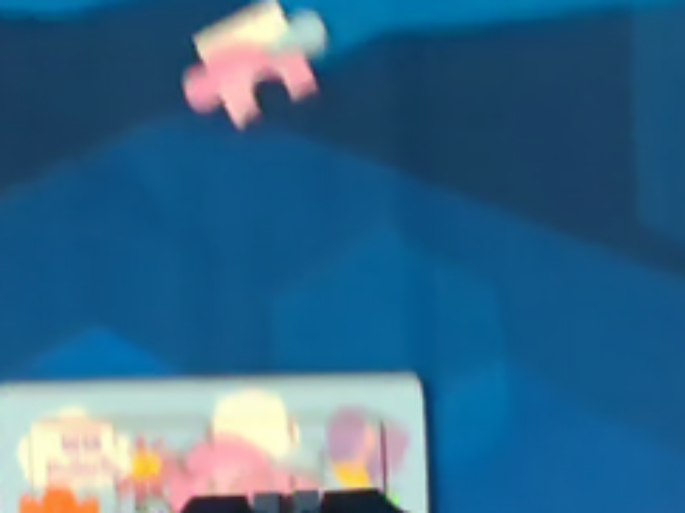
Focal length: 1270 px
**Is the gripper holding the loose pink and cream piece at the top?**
No, it isn't

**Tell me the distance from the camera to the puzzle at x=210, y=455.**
Somewhere near 44.6 centimetres.

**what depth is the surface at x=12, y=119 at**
Approximately 42.9 centimetres.

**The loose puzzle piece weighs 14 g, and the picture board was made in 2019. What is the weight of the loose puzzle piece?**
14 g

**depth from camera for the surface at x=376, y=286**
Roughly 43.8 centimetres from the viewpoint.

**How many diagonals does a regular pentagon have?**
Five

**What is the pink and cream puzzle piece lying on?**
A blue patterned surface

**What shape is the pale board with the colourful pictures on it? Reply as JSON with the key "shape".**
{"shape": "rectangle with rounded corners"}

